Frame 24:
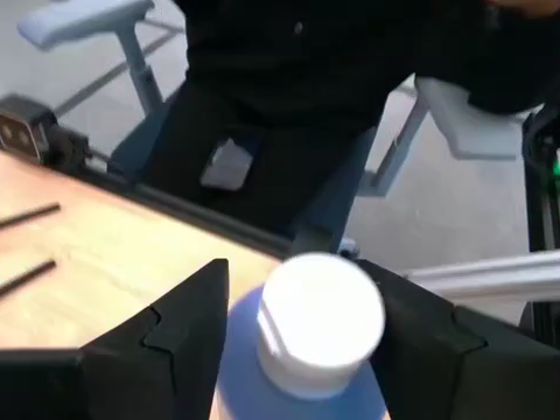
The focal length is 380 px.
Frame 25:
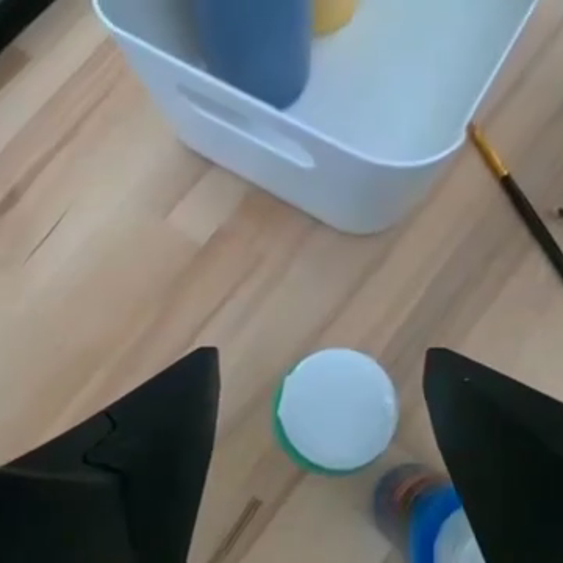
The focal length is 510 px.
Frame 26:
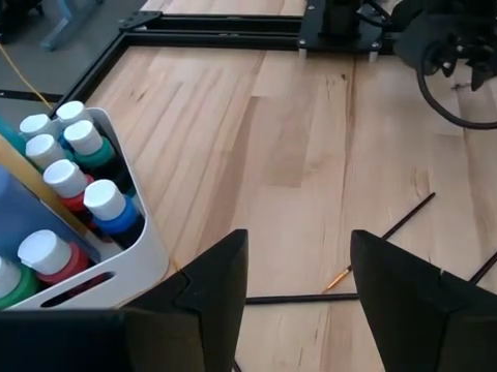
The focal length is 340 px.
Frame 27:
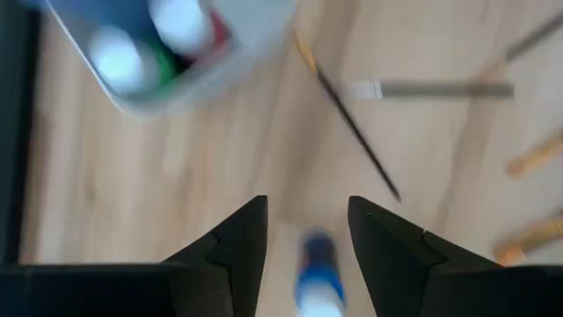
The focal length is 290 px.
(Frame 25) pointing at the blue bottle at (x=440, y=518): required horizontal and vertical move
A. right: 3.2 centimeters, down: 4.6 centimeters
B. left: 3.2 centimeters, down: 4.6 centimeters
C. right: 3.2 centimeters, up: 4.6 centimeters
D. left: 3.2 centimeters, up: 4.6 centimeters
A
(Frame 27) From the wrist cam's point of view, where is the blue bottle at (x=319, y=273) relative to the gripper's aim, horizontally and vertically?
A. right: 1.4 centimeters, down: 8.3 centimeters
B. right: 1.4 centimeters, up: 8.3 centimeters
A
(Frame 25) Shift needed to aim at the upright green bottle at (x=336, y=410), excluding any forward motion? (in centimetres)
right: 0.3 centimeters, down: 1.0 centimeters
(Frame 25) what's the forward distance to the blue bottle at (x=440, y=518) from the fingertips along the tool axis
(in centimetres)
0.6 centimeters
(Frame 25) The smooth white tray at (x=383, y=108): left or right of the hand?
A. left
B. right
B
